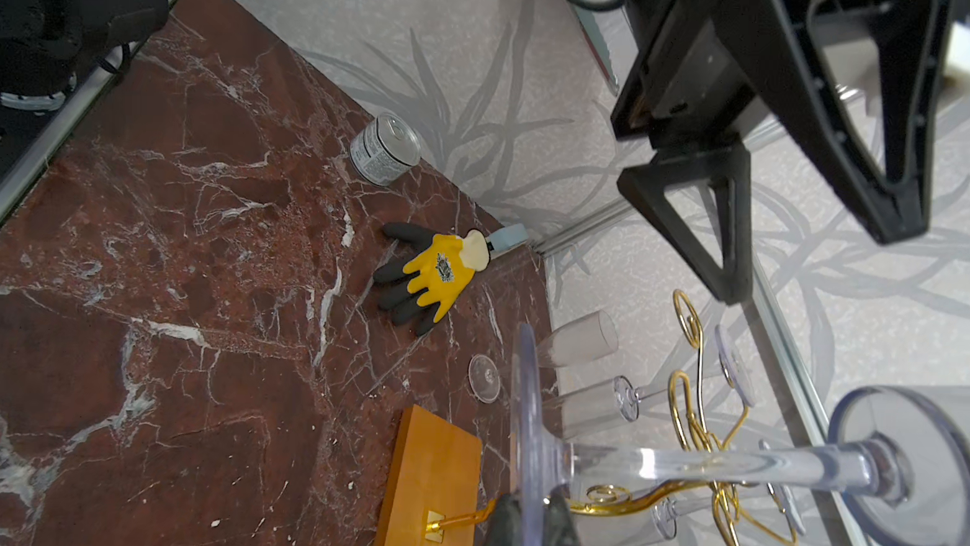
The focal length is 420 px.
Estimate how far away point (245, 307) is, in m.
0.390
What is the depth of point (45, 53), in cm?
27.4
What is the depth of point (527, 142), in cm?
78.6
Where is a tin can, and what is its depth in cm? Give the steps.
Position in the image: (385, 148)
Opposite edges: (361, 174), (410, 127)
Apparent size = √((410 − 361)² + (174 − 127)²) = 68 px
Real size ≈ 9.3 cm
Distance = focal length × real size ÷ apparent size = 420 × 9.3 ÷ 68 = 57.4 cm
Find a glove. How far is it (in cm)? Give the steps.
Position in the image: (435, 275)
Opposite edges: (423, 333), (434, 231)
Apparent size = √((434 − 423)² + (333 − 231)²) = 103 px
Real size ≈ 14.6 cm
Distance = focal length × real size ÷ apparent size = 420 × 14.6 ÷ 103 = 59.5 cm
